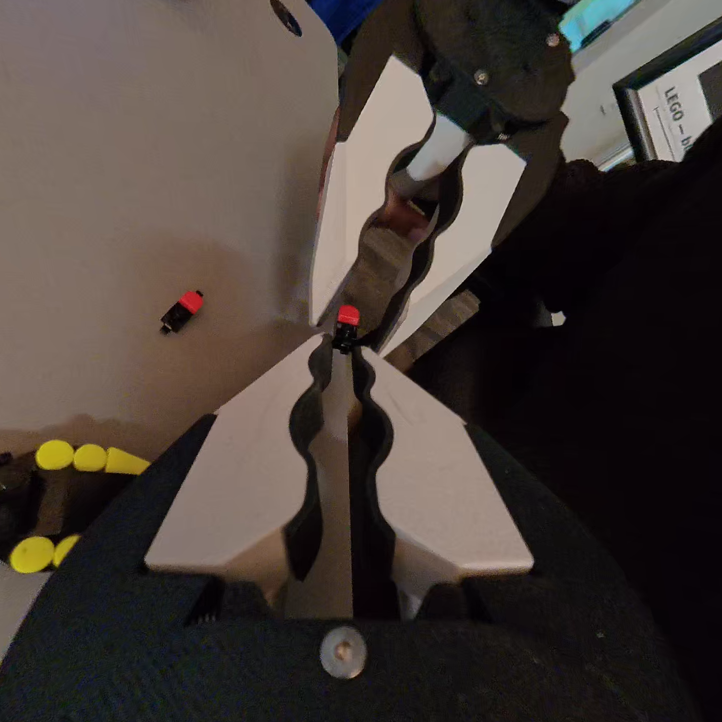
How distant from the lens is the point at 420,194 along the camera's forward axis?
217 mm

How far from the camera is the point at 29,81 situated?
0.160 metres

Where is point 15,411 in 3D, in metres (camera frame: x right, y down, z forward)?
(-0.102, 0.015, 0.112)

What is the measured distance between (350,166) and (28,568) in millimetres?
148

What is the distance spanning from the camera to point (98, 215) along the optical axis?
158mm

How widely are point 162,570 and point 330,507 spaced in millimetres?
129

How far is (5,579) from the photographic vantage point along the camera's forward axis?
0.096 meters

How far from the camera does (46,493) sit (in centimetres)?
9.4

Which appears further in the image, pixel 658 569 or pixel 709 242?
pixel 709 242

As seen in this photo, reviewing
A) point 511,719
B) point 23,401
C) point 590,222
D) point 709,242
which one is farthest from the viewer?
point 590,222

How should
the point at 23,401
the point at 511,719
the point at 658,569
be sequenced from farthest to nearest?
1. the point at 658,569
2. the point at 23,401
3. the point at 511,719

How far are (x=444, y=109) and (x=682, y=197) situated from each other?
210 mm

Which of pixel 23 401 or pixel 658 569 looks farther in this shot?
pixel 658 569

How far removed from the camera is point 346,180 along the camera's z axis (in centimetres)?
14.1

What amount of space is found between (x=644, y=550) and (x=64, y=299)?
0.825 feet

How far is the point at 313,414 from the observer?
0.320ft

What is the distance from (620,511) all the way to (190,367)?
0.205 meters

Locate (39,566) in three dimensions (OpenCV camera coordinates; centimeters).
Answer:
(-7.6, 4.9, 8.8)

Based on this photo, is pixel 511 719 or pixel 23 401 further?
pixel 23 401

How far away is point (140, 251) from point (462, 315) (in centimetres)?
202.9

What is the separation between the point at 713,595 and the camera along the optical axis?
149 mm

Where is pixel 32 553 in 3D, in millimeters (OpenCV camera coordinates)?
(-78, 46, 88)

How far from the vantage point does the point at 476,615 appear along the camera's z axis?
59 mm
